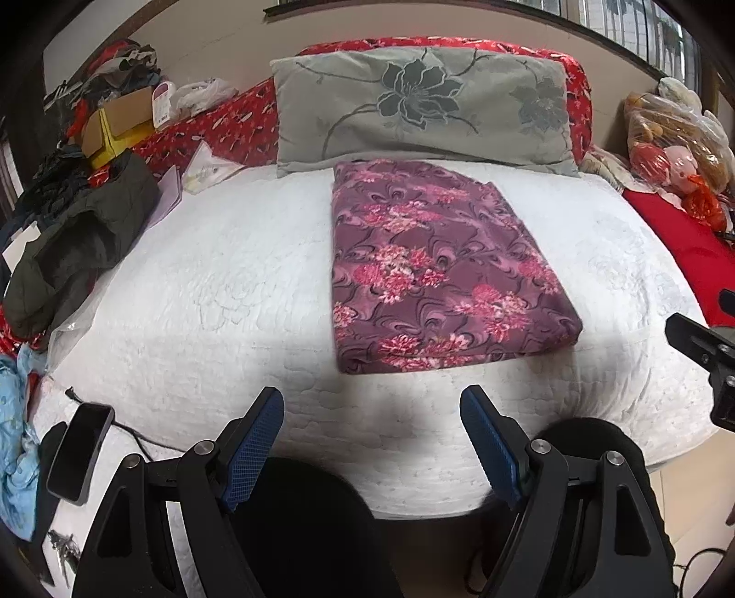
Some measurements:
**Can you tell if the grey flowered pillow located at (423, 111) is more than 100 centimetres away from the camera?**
no

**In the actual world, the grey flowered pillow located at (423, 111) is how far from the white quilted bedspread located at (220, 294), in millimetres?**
~500 millimetres

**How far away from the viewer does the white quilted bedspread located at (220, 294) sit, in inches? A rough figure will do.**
I'd say 13 inches.

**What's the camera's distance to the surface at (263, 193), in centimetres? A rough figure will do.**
Somewhere near 49 centimetres.

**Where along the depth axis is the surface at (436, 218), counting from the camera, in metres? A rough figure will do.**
I'd say 0.34 metres.

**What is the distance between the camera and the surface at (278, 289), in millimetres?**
Estimated at 318 millimetres.

